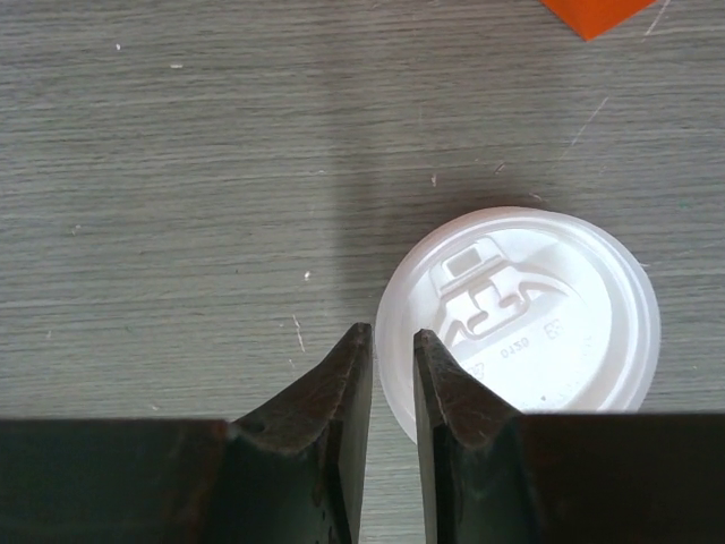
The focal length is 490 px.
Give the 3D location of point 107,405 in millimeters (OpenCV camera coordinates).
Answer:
(-111, 58, 221)

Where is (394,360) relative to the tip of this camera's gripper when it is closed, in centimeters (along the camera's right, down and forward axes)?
(0.3, 1.1, 2.3)

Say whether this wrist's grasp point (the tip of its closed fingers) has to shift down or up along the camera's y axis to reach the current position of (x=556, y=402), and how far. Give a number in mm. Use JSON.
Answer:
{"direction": "down", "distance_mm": 28}

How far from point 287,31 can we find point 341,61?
0.072ft

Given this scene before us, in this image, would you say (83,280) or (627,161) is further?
(83,280)

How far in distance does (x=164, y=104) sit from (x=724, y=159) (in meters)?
0.212

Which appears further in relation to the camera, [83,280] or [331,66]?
[83,280]

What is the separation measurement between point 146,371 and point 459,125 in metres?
0.164

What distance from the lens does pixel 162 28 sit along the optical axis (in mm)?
183

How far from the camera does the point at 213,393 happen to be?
215 millimetres

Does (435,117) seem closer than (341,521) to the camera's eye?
No

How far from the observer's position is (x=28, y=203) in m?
0.203

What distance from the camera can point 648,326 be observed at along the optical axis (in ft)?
0.525

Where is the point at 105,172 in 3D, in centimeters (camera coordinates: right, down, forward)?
(-9.9, -3.8, 19.7)

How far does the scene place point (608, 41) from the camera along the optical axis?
0.555ft

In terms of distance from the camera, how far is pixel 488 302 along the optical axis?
0.167 m

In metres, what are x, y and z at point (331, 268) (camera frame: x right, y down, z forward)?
(-0.012, -0.002, 0.198)

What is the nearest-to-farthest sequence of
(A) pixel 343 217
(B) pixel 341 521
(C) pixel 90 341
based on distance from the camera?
(B) pixel 341 521 → (A) pixel 343 217 → (C) pixel 90 341

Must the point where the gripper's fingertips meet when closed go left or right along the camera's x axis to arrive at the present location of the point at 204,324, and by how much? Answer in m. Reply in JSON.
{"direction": "left", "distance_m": 0.074}

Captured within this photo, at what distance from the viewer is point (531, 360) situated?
0.170 m

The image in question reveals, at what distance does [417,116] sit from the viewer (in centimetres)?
18.1

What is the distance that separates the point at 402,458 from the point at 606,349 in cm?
10.0

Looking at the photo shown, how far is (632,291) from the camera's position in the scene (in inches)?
6.20

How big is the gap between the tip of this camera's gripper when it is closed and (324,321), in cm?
5.9

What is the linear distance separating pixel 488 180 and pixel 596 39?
0.204 ft

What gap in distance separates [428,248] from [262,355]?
0.090 meters

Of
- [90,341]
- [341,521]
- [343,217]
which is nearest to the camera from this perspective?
[341,521]
